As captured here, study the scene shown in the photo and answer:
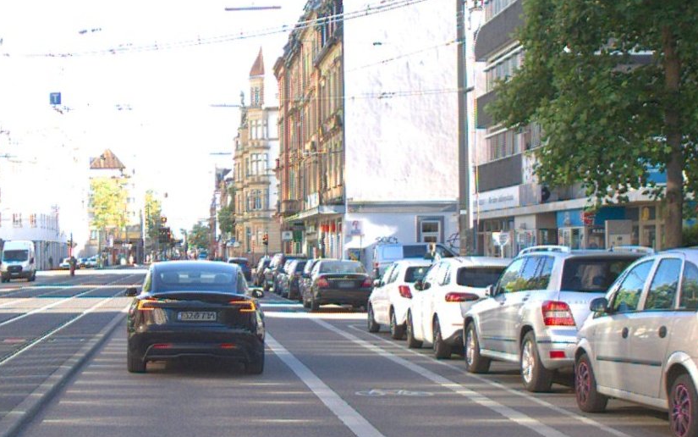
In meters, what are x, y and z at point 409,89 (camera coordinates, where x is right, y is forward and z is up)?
(3.12, 72.06, 6.41)

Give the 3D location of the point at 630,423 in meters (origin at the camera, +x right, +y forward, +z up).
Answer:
(2.60, 12.97, -1.83)

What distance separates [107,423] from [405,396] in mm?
3892

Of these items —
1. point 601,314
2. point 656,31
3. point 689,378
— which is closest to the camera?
point 689,378

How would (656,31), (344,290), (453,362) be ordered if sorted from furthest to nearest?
(344,290)
(656,31)
(453,362)

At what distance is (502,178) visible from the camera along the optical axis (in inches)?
2363

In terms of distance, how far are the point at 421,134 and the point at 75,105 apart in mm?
35197

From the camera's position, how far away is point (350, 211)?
234ft

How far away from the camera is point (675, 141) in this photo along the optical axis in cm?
2861

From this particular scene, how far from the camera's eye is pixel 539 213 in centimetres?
5202

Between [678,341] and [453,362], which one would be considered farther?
[453,362]

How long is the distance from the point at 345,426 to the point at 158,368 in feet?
20.6

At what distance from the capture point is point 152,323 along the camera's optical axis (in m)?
17.0

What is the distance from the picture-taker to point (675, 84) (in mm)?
28588

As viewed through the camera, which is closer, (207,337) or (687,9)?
(207,337)

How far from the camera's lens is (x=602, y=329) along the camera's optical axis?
45.9 ft

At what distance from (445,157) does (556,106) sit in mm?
45001

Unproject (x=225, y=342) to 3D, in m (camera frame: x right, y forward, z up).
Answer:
(-1.54, 17.02, -1.48)

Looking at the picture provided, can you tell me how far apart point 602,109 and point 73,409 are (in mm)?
15767

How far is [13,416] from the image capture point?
41.1 ft

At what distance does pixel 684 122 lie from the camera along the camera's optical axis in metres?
28.3

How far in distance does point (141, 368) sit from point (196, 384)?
4.91ft

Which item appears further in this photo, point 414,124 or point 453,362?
point 414,124
